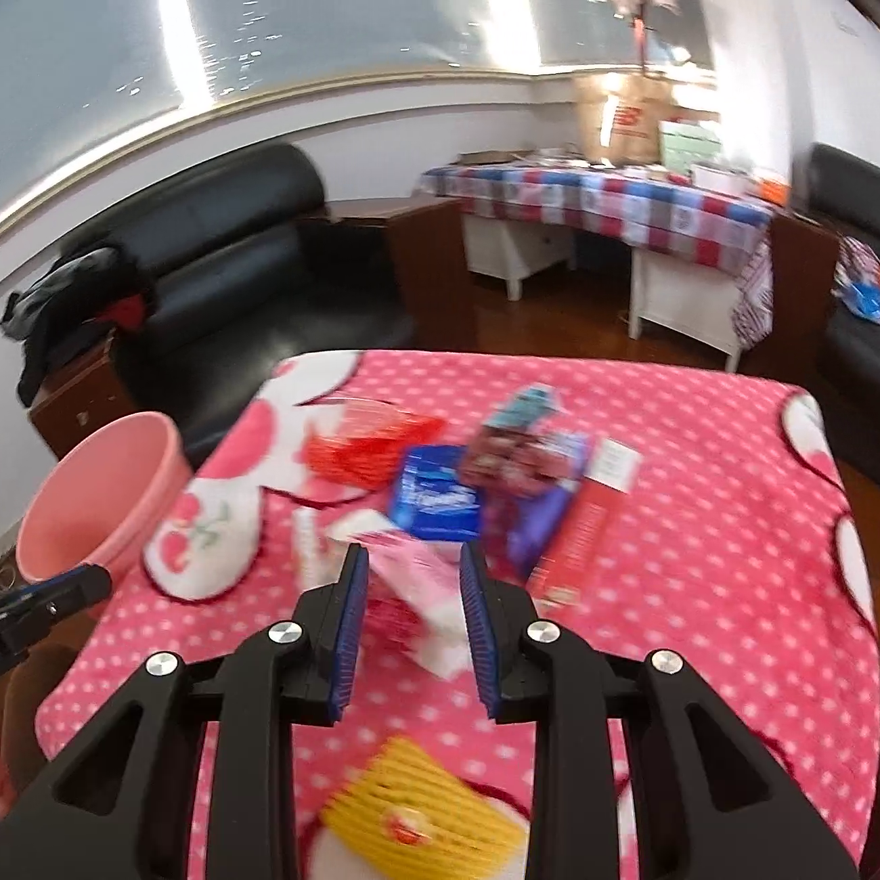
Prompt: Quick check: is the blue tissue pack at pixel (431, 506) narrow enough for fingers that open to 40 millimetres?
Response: no

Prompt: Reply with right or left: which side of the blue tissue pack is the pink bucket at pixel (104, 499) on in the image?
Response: left

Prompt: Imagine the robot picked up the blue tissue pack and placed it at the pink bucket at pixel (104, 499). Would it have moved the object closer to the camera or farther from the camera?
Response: farther

